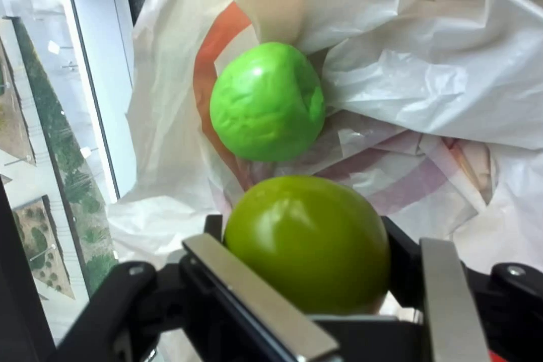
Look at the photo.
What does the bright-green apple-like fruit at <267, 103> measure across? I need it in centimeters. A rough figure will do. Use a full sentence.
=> Width-wise, the bright-green apple-like fruit at <267, 103> comes in at 7 centimeters.
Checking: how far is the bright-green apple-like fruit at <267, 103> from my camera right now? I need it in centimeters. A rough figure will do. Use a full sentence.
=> The distance from the camera to the bright-green apple-like fruit at <267, 103> is 21 centimeters.
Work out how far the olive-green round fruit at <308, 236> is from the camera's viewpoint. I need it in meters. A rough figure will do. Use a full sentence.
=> From the lens, the olive-green round fruit at <308, 236> is about 0.12 meters away.
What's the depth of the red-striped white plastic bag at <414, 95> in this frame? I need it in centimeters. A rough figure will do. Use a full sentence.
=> From the viewpoint of this photo, the red-striped white plastic bag at <414, 95> is 23 centimeters away.
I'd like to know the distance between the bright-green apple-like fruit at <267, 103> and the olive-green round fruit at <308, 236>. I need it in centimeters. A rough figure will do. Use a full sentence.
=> The Euclidean distance from the bright-green apple-like fruit at <267, 103> to the olive-green round fruit at <308, 236> measures 11 centimeters.
